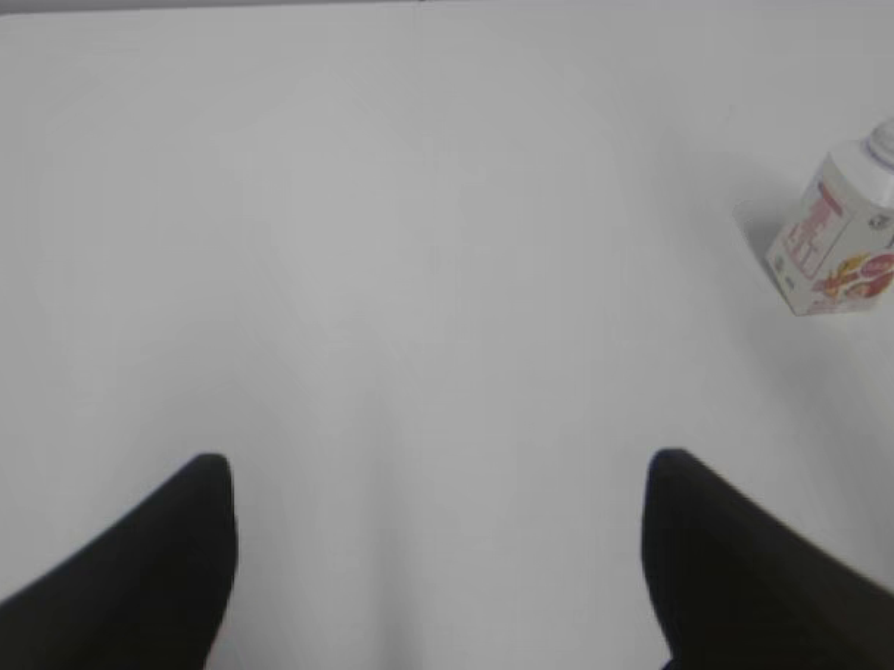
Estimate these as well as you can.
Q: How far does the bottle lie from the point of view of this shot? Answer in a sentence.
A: The camera is 429 mm from the bottle.
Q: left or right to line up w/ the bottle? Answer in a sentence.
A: That's right.
